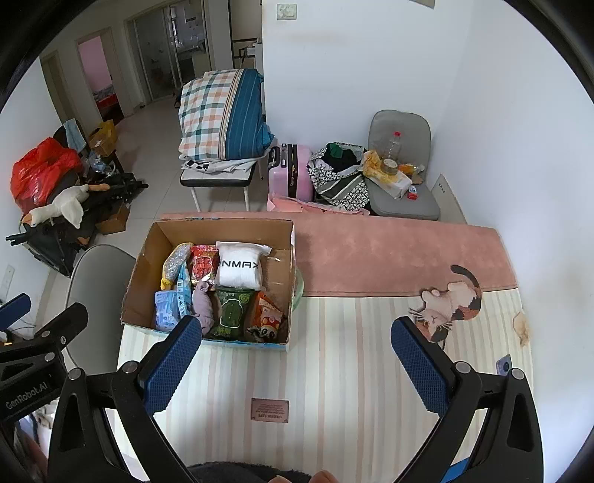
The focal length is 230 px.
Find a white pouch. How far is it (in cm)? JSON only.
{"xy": [240, 269], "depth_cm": 46.5}
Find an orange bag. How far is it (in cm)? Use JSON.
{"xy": [267, 316], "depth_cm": 41.6}
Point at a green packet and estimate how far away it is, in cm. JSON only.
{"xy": [230, 312], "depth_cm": 42.2}
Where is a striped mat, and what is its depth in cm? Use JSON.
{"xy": [334, 372], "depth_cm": 41.7}
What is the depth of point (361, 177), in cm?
116.0
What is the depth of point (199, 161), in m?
1.116
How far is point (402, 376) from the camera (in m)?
0.405
